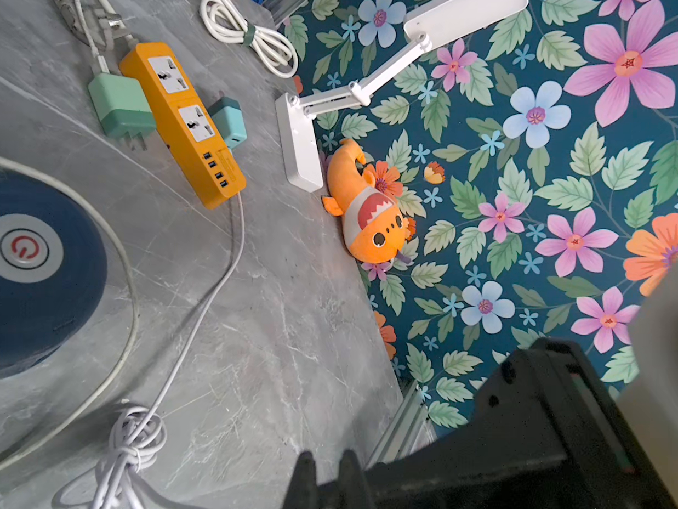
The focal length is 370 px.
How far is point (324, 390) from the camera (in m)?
0.49
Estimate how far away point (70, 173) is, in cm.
29.7
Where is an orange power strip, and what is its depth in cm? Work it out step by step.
Location: (184, 123)
Edge pixels: (160, 136), (205, 108)
Size in the image = sqrt((205 - 160)**2 + (136 - 108)**2) = 53 px
Actual size ~ 5.4 cm
Depth = focal length * actual size / size in the image = 370 * 5.4 / 53 = 37.7 cm
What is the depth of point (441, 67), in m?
0.61
